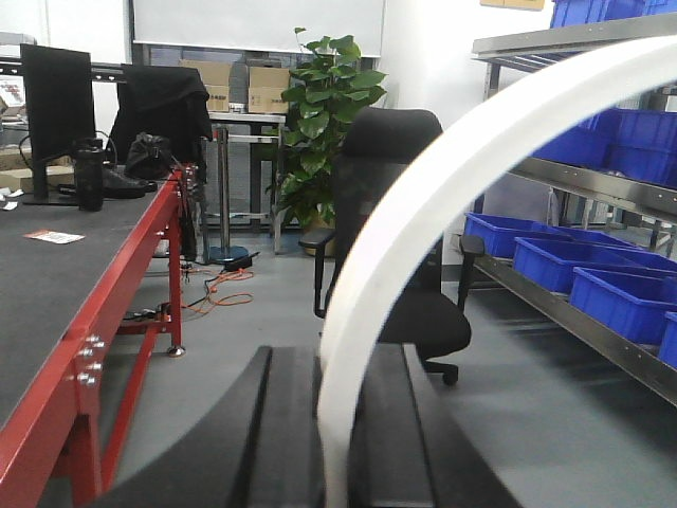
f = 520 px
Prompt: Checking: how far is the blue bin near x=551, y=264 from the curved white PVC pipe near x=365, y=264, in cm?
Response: 229

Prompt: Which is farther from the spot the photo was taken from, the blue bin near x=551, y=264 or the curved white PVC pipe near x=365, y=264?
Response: blue bin

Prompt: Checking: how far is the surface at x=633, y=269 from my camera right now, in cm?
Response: 206

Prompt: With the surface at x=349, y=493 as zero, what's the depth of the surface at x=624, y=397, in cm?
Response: 208

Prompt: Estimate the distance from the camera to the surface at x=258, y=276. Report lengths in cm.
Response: 335

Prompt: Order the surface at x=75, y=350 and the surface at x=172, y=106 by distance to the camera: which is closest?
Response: surface at x=75, y=350

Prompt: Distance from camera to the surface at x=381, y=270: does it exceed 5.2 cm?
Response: yes

